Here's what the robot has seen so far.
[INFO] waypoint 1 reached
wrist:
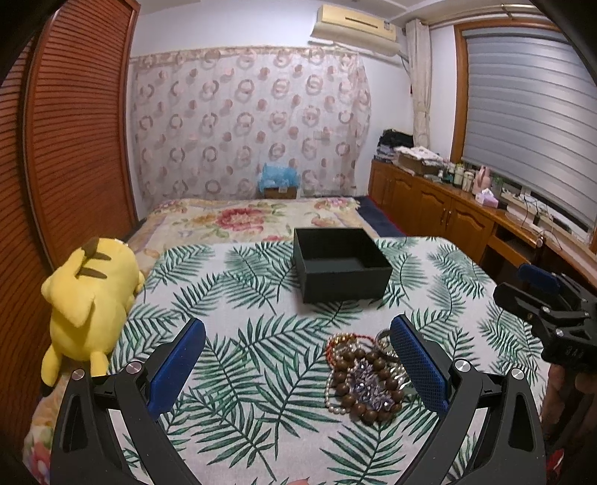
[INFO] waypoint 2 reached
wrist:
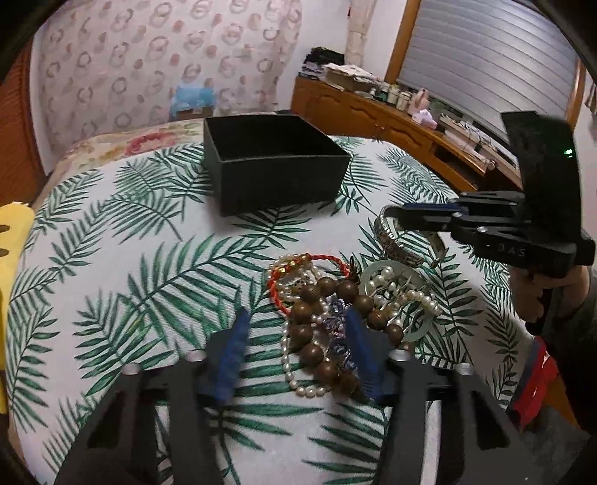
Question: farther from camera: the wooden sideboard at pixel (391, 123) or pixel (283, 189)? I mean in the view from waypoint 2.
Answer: The wooden sideboard at pixel (391, 123).

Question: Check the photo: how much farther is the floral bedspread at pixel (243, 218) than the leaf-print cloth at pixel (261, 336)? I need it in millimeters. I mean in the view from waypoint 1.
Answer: About 967mm.

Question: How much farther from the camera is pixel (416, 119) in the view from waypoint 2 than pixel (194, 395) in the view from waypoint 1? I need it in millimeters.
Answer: 937mm.

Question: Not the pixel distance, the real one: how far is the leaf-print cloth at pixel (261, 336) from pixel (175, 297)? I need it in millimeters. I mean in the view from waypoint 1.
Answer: About 150mm.

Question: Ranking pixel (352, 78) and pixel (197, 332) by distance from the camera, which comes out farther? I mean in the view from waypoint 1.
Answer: Pixel (352, 78).

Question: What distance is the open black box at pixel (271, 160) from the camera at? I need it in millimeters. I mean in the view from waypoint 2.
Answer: About 174mm.

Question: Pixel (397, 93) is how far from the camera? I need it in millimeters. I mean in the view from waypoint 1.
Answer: About 1826mm.

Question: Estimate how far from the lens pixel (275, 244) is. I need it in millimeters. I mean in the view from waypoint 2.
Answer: About 190mm.

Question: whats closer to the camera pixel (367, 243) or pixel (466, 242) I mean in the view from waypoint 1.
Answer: Pixel (367, 243).

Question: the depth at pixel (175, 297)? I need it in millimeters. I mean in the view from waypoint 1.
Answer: About 308mm.

